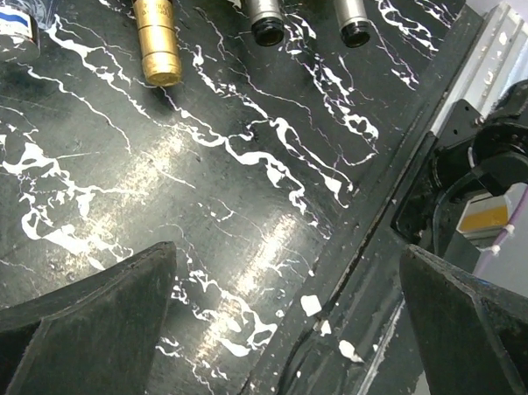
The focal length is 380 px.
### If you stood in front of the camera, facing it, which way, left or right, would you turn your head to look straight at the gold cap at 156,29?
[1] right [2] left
1

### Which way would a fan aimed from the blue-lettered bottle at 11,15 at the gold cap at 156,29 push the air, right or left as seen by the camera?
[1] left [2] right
2

